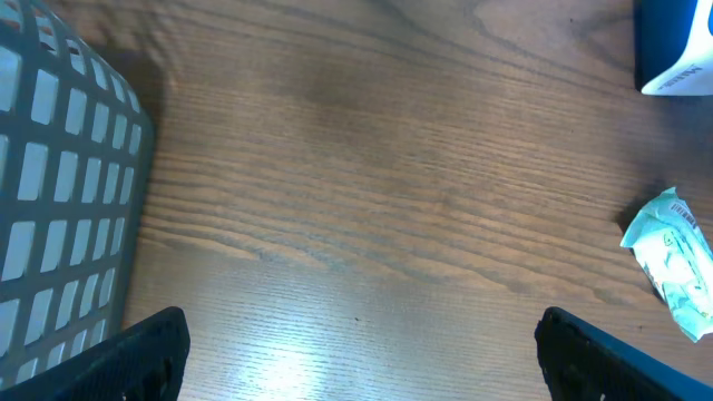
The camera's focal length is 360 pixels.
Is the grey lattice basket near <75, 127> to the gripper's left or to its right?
left

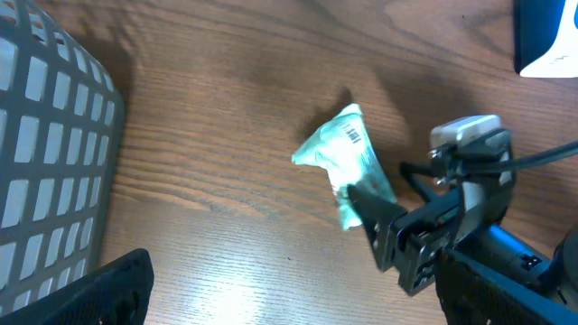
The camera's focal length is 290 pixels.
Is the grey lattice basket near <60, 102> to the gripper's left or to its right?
left

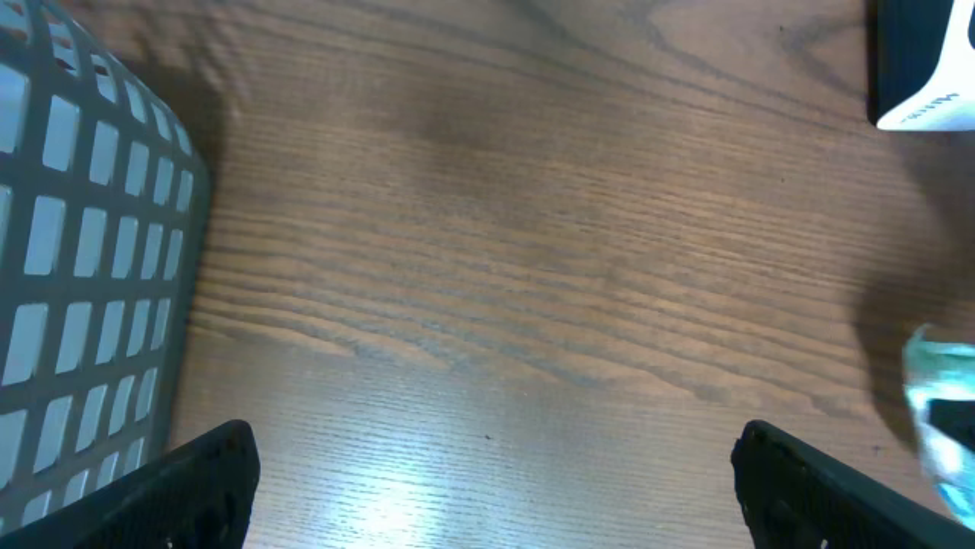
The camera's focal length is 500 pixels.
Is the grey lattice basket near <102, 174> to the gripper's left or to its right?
left

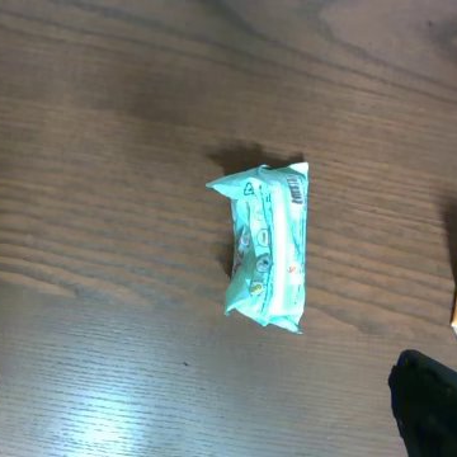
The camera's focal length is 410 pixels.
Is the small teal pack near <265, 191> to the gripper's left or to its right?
right

